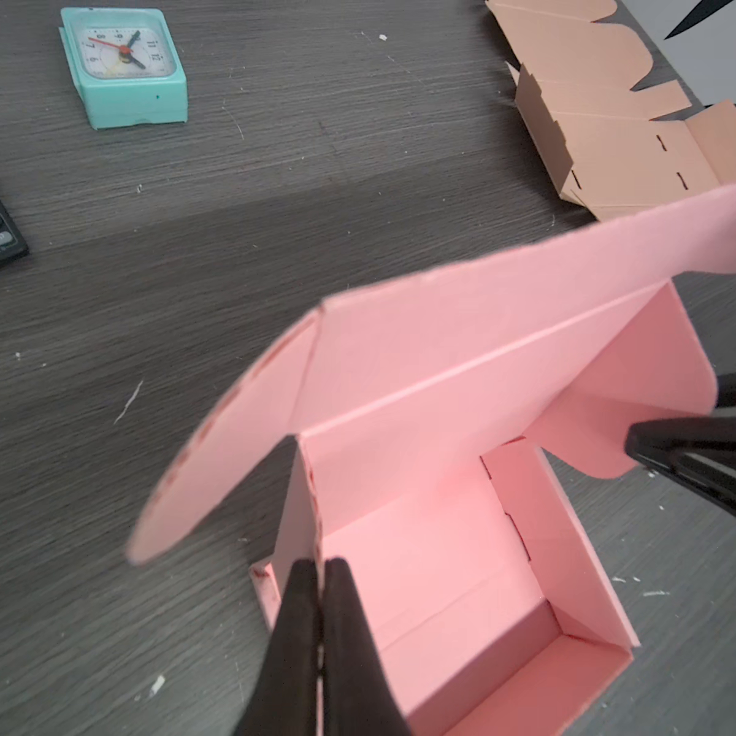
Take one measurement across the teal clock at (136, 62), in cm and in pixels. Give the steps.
Physical size: about 6.1 cm
Endpoints: (70, 69), (178, 59)
Size in pixels = sqrt((178 - 70)^2 + (69 - 59)^2) = 108 px
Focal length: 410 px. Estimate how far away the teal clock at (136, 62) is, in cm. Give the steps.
Distance from the camera = focal length * physical size / size in pixels = 410 * 6.1 / 108 = 23.2 cm
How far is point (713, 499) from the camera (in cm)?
14.7
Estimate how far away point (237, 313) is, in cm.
23.9
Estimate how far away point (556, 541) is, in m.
0.213
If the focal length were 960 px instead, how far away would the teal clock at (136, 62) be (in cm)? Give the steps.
Distance from the camera = focal length * physical size / size in pixels = 960 * 6.1 / 108 = 54.2 cm
